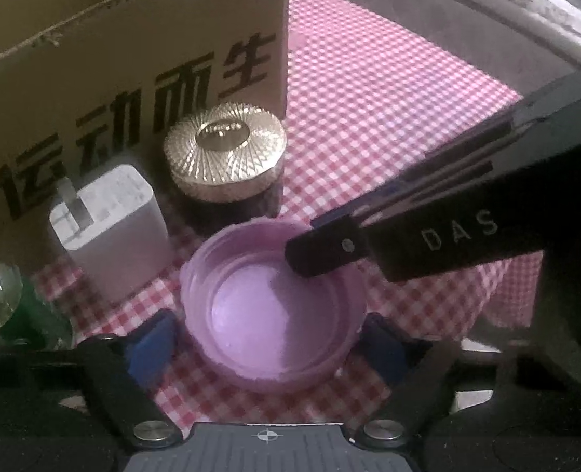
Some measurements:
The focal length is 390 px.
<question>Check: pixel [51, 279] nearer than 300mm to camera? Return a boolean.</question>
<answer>true</answer>
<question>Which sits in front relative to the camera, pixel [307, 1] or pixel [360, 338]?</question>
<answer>pixel [360, 338]</answer>
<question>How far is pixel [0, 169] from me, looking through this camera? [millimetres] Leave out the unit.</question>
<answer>121</answer>
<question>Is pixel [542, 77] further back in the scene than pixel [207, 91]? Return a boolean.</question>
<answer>true</answer>
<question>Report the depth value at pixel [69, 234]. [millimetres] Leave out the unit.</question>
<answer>131</answer>
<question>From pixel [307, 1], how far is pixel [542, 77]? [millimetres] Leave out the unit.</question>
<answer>355</answer>
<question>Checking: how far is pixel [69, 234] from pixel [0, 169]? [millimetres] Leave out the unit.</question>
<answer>41</answer>
